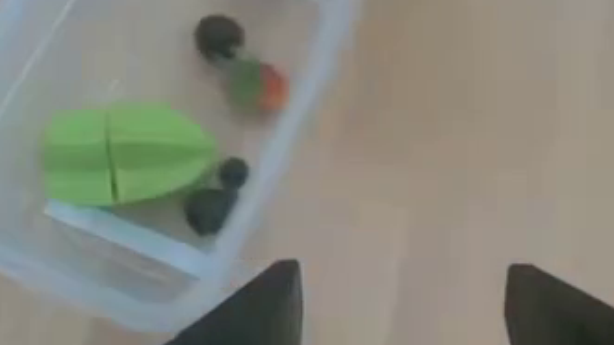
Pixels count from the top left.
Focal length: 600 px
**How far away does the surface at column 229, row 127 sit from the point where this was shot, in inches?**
12.6 in, roughly.

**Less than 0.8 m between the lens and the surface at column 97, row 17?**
yes

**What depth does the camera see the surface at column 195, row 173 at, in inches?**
Looks like 11.0 in.

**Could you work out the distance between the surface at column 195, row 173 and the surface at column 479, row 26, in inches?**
About 7.4 in apart.

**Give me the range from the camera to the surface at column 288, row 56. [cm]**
Depth: 33.5 cm.

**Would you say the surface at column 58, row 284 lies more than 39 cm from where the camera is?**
no

